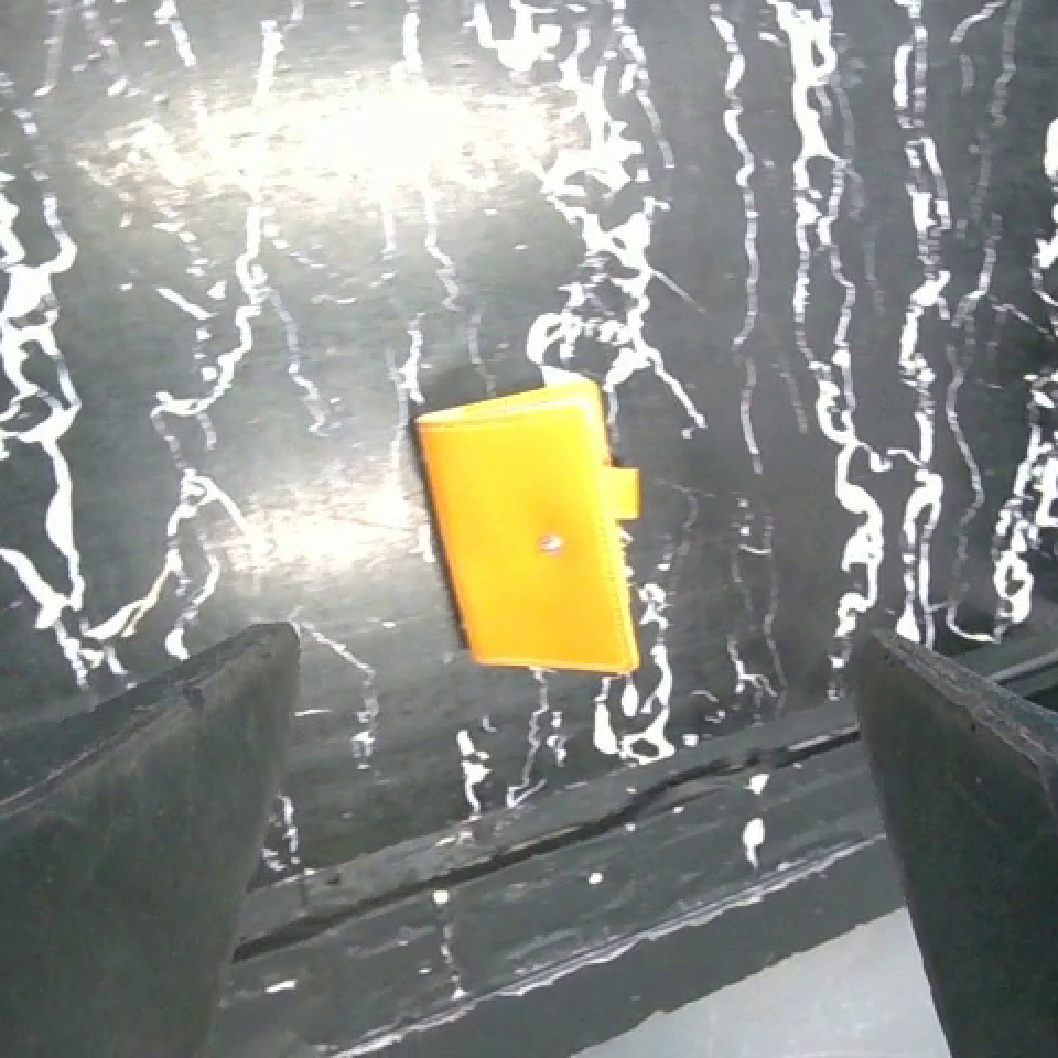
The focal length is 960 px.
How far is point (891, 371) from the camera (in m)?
0.464
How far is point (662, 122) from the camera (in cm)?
38.8
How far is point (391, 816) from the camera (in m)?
0.414
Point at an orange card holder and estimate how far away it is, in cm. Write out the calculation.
Location: (530, 490)
Opposite edges: (514, 396), (572, 669)
Span in pixels = sqrt((572 - 514)^2 + (669 - 396)^2) = 279 px
Actual span: about 11.0 cm
Distance from the camera = focal length * actual span / span in pixels = 960 * 11.0 / 279 = 37.8 cm
